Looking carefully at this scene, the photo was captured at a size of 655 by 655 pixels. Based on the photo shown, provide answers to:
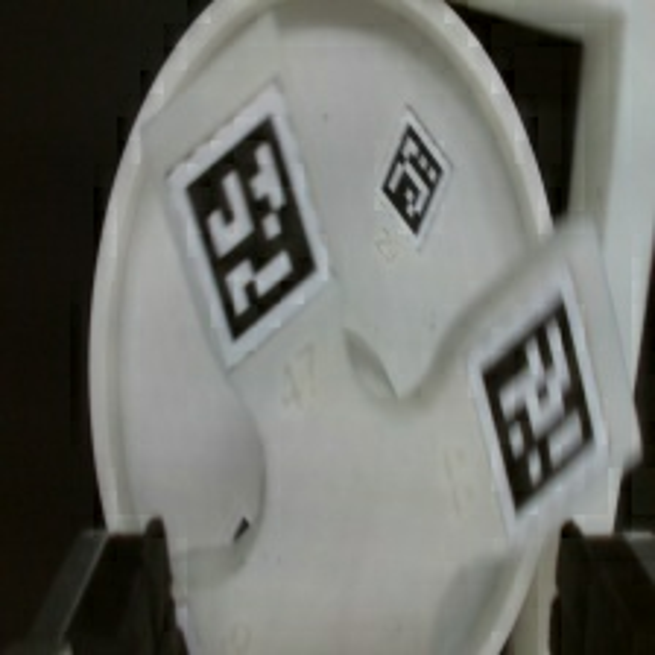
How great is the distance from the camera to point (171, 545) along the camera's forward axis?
213mm

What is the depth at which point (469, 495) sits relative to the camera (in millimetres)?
102

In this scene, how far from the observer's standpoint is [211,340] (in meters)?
0.097

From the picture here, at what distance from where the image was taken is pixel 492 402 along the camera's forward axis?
0.100 meters

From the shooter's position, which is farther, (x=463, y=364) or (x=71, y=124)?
(x=71, y=124)

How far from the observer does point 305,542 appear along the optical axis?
0.101 metres

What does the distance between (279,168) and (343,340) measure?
2.5cm

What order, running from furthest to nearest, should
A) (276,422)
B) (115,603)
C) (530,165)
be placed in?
(530,165), (276,422), (115,603)

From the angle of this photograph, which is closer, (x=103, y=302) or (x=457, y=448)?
(x=457, y=448)

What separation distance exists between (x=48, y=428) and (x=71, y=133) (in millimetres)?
76

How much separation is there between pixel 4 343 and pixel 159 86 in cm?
9.9

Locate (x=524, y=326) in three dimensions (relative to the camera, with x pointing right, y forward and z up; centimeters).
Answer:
(4.1, 9.9, 0.0)

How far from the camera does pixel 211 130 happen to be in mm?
94

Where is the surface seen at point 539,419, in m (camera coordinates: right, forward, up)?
(0.045, 0.101, -0.012)

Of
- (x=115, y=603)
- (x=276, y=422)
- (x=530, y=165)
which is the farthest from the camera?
(x=530, y=165)

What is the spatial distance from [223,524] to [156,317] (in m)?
0.061

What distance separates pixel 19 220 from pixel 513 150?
21.8 cm

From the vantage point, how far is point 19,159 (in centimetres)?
20.6

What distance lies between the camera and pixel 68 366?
21.1cm

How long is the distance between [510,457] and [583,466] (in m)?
0.016

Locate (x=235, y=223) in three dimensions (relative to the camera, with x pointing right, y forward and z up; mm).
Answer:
(-20, 96, 12)

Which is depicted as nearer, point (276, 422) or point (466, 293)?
point (276, 422)

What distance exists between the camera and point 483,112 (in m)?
0.202
